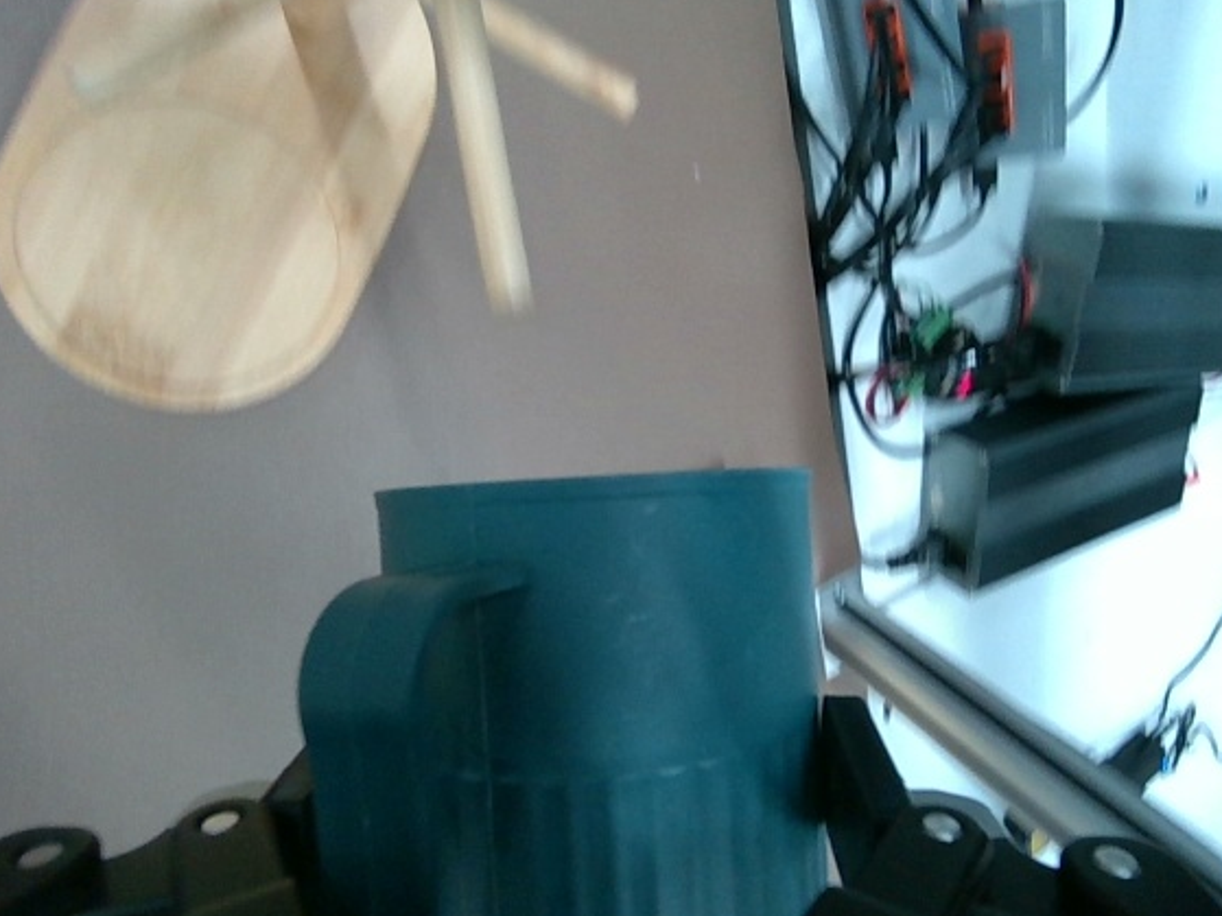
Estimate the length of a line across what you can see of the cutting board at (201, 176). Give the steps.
Physical size: about 17.8 cm
Edges: (101, 388), (283, 6)
Apparent size = sqrt((283 - 101)^2 + (388 - 6)^2) = 423 px
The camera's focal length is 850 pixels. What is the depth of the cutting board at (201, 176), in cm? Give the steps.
Distance from the camera = focal length * physical size / apparent size = 850 * 17.8 / 423 = 35.8 cm
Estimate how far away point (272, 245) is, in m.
0.37
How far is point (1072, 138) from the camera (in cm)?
59.8
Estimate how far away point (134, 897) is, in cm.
10.3
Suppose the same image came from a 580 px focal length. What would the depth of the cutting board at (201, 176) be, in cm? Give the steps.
Distance from the camera = focal length * physical size / apparent size = 580 * 17.8 / 423 = 24.4 cm
